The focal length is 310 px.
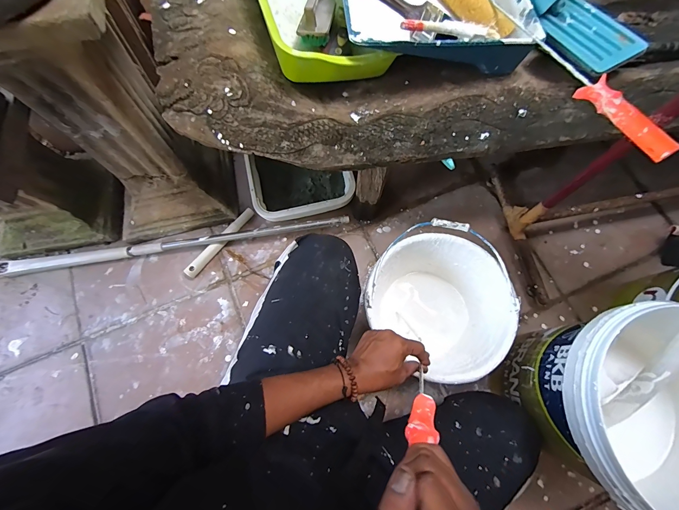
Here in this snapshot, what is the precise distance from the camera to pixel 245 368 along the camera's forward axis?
0.485m

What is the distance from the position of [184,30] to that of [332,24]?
258 millimetres

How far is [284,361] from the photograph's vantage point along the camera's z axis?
0.481 meters

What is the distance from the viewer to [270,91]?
54.4 centimetres

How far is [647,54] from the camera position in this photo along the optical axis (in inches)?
24.43

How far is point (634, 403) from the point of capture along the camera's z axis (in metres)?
0.508

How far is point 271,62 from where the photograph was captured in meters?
0.555

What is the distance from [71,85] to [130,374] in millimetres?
648

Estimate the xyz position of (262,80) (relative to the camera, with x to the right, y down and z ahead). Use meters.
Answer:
(-0.135, -0.306, 0.538)

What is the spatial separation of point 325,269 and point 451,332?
0.394m

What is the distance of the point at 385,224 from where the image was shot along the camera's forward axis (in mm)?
878

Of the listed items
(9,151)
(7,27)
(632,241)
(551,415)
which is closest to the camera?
(7,27)

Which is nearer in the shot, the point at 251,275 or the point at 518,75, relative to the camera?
the point at 518,75

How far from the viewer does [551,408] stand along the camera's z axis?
0.509 metres

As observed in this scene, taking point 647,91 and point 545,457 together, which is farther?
point 545,457

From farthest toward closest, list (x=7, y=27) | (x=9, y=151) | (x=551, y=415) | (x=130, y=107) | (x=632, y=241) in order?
(x=632, y=241) > (x=9, y=151) > (x=130, y=107) > (x=551, y=415) > (x=7, y=27)

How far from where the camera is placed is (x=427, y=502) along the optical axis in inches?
8.77

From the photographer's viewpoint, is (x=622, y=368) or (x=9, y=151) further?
(x=9, y=151)

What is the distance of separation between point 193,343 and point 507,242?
0.887 meters

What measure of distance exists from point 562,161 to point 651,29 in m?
0.343

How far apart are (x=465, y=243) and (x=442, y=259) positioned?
0.241 ft

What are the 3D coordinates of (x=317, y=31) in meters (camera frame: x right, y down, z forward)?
(-0.039, -0.399, 0.549)

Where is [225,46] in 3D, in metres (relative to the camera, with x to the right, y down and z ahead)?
(-0.194, -0.356, 0.525)
